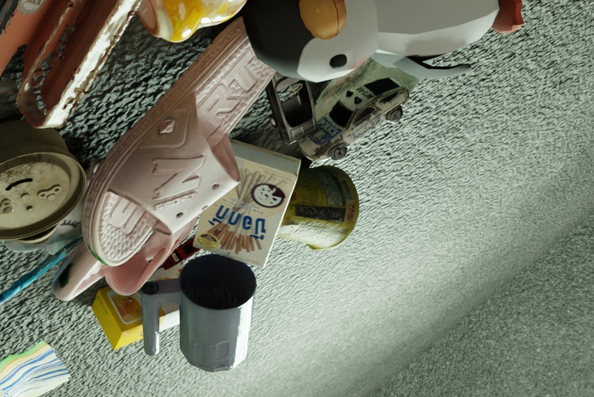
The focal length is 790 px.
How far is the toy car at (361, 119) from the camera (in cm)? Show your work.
Edges: (304, 156), (404, 87)
Physical size across the view ≈ 11.4 cm
Size in the image = √((404 − 304)² + (156 − 87)²) = 121 px
Depth = focal length × physical size / size in the image = 790 × 11.4 / 121 = 74.4 cm
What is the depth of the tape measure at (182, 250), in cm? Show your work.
Edges: (160, 266), (193, 243)
Physical size across the view ≈ 4.5 cm
Size in the image = √((193 − 160)² + (266 − 243)²) = 40 px
Depth = focal length × physical size / size in the image = 790 × 4.5 / 40 = 88.9 cm
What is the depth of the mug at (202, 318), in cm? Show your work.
Edges: (139, 291), (255, 291)
Physical size across the view ≈ 12.7 cm
Size in the image = 255 − 139 = 116 px
Depth = focal length × physical size / size in the image = 790 × 12.7 / 116 = 86.5 cm
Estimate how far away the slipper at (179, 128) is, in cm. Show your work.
Edges: (268, 66), (91, 252)
Physical size across the view ≈ 20.5 cm
Size in the image = √((268 − 91)² + (252 − 66)²) = 257 px
Depth = focal length × physical size / size in the image = 790 × 20.5 / 257 = 63.0 cm
